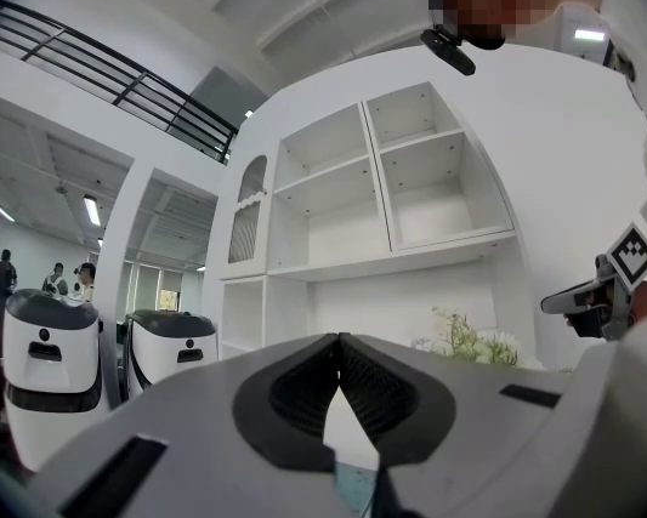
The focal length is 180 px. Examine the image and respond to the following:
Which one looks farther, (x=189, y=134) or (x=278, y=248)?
(x=189, y=134)

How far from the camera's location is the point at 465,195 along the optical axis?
0.50 meters

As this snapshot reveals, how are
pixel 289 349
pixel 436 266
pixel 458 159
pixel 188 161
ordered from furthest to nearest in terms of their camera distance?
pixel 188 161
pixel 436 266
pixel 458 159
pixel 289 349

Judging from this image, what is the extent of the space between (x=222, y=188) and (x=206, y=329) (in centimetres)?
135.8

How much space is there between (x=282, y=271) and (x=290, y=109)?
1.57m

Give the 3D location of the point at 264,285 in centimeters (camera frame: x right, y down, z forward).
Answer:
(-19.1, 8.7, 57.5)

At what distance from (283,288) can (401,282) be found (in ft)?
1.39

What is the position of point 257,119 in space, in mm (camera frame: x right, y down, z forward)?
(-745, -1530, 1650)

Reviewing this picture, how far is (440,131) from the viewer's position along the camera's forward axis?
0.54 m

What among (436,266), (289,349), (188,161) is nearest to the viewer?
(289,349)

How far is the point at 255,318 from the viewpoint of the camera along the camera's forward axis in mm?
787

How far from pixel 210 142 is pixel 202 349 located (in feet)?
7.67

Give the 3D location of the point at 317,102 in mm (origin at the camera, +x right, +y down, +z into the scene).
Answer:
(-60, -1211, 1138)

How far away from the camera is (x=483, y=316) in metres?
0.46

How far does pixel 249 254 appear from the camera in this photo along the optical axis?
0.64 meters

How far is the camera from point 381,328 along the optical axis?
64.3 centimetres

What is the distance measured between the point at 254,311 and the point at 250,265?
0.904ft

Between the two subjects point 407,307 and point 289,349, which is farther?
point 407,307

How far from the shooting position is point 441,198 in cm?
56.1

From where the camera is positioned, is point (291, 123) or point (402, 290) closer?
point (402, 290)

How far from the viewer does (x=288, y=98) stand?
55.89 inches

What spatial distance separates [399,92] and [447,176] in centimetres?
35.7

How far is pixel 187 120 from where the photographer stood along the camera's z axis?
1528mm
